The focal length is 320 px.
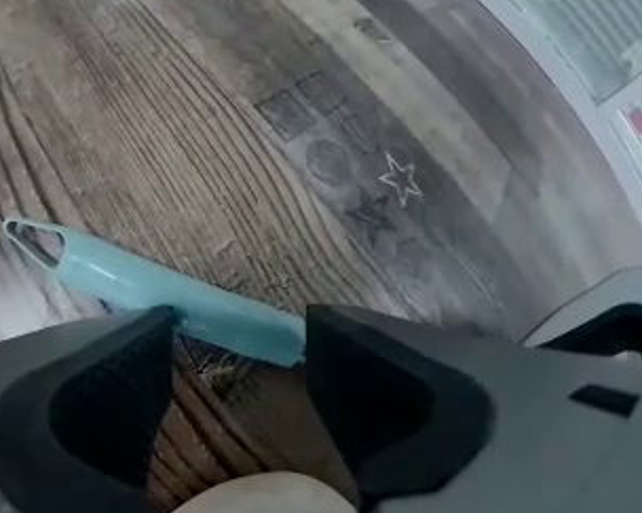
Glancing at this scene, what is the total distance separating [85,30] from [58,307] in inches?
6.12

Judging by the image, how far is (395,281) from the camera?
0.19m

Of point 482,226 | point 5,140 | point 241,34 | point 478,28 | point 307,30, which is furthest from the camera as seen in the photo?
point 478,28

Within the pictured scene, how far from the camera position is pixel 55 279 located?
0.344 feet

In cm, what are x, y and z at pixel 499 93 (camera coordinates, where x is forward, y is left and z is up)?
(34.3, -22.5, 17.8)

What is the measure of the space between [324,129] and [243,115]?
53mm

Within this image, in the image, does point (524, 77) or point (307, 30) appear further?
point (524, 77)

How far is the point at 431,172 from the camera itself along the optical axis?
0.23 m

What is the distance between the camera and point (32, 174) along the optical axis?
0.10 meters

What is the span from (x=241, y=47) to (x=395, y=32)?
182mm

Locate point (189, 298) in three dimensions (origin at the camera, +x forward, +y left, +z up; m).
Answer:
(0.120, 0.050, -0.018)

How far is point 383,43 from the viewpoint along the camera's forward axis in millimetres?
250

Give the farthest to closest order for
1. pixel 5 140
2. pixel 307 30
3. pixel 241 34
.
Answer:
pixel 307 30 → pixel 241 34 → pixel 5 140

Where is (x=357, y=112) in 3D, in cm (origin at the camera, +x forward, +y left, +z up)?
(20.7, -2.9, 9.6)

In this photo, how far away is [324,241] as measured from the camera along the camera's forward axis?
17.1 cm

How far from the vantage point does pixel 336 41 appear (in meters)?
0.22

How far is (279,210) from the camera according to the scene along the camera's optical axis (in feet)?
0.53

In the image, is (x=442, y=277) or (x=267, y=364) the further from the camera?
(x=442, y=277)

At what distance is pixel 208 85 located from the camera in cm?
15.3

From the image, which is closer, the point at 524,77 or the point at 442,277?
the point at 442,277

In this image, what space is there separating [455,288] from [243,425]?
0.486ft

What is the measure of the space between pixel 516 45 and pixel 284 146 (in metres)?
0.59

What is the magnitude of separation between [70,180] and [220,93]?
95 mm
